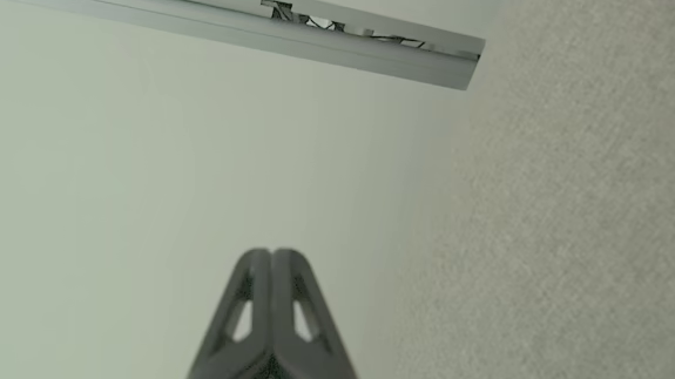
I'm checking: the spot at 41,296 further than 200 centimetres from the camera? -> no
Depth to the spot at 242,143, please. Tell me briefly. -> Roughly 72.0 centimetres.
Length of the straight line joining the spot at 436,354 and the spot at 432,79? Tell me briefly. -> Approximately 43.5 centimetres.
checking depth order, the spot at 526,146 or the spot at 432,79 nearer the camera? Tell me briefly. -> Looks like the spot at 526,146.
